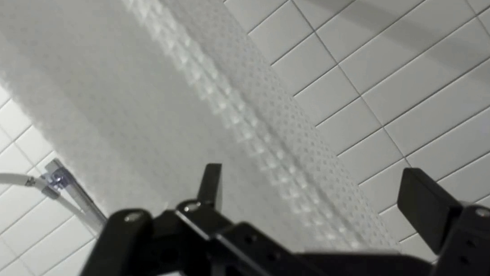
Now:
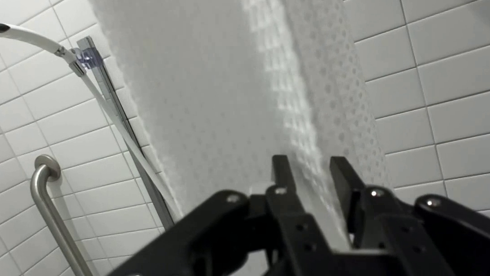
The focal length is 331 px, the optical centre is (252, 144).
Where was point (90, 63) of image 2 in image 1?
[62, 183]
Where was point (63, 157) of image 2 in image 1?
out of view
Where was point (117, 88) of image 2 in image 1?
[94, 199]
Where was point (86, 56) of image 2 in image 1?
[57, 177]
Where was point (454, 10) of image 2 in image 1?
[373, 40]
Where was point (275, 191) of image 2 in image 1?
on the gripper
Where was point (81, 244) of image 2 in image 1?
out of view
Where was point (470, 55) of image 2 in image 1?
[401, 72]
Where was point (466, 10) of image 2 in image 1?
[382, 37]
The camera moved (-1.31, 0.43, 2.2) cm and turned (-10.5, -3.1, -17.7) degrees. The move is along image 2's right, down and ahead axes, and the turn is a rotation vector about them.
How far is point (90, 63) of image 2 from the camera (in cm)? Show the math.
Same point in image 1: (62, 183)
Lens distortion: small
Corrected for the turn = (62, 183) rotated by (10.5, 3.1, 17.7) degrees = (89, 67)
Shift in y = 67 - 63 = 4 px, too small to triangulate
Depth ≈ 79.2 cm
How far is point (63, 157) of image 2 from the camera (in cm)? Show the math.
Same point in image 1: out of view, so can't triangulate
Depth ≈ 93.1 cm
